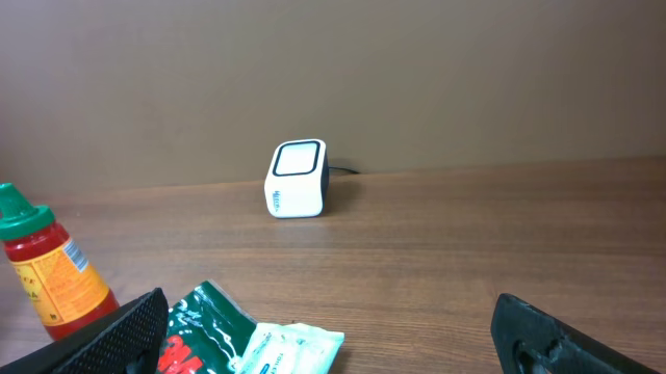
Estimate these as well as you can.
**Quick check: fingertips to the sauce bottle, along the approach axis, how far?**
17.0 centimeters

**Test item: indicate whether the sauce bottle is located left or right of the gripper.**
Left

